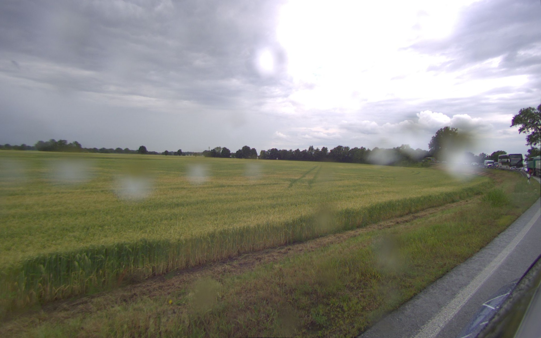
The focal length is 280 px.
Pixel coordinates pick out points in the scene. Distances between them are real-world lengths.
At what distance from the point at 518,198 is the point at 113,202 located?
17124 mm

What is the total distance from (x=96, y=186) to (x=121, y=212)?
32.3ft

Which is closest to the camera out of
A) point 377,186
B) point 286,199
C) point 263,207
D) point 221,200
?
point 263,207

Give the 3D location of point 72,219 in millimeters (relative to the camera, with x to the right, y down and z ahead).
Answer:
(-5603, 1497, 8066)

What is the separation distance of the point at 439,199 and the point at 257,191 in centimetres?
1076

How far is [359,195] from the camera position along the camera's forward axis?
16255 mm

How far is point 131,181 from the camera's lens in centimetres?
2185

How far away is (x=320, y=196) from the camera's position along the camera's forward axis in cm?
1524

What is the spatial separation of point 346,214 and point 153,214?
6568 millimetres

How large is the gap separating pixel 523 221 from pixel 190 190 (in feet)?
49.3

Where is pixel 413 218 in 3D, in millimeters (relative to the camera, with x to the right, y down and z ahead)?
(5941, 2077, 11337)

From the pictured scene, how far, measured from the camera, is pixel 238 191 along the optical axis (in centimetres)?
1677

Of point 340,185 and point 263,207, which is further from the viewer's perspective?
point 340,185

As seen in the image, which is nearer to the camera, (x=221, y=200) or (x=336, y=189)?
(x=221, y=200)

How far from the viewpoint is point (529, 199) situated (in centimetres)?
1251

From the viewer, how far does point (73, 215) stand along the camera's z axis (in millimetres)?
8846

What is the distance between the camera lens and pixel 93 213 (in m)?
9.15

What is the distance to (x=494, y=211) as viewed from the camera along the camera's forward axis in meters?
9.42

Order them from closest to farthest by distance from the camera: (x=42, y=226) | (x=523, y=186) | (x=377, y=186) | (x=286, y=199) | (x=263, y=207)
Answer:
(x=42, y=226)
(x=263, y=207)
(x=286, y=199)
(x=523, y=186)
(x=377, y=186)

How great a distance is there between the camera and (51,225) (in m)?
7.23

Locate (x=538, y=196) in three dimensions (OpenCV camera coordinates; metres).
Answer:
(13.23, 1.45, 13.61)

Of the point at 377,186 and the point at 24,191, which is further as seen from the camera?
the point at 377,186

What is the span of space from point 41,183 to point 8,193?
20.4 feet
